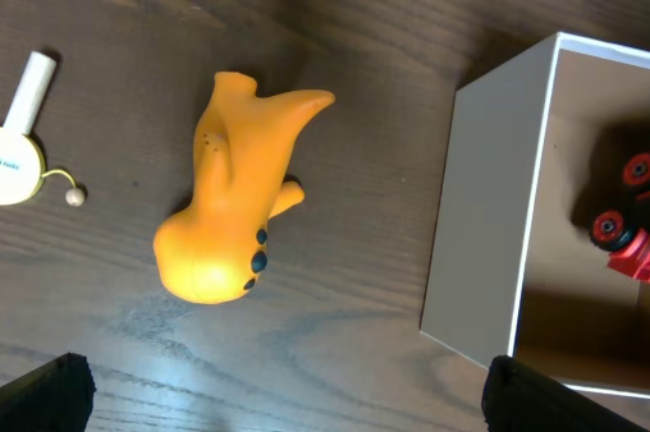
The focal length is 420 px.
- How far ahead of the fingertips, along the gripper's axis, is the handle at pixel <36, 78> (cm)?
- 21.0 centimeters
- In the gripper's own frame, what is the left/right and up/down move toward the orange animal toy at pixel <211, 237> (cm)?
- left 3.9 centimeters / down 3.4 centimeters
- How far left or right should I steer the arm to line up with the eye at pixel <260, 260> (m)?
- left 0.012 meters
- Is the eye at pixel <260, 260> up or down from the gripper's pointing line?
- down
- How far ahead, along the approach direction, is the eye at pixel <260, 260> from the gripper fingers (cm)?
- 14.0 centimeters
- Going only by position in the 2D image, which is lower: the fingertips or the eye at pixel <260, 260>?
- the fingertips
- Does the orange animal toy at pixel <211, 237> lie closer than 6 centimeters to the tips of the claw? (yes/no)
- no
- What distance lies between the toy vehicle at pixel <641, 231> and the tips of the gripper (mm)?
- 297 millimeters
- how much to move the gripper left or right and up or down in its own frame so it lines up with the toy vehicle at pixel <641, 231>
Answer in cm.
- right 23.7 centimeters / down 4.7 centimeters
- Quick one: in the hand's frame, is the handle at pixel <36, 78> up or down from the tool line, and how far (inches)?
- up 1.7 inches
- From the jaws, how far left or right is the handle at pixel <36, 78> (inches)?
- left 6.2 inches
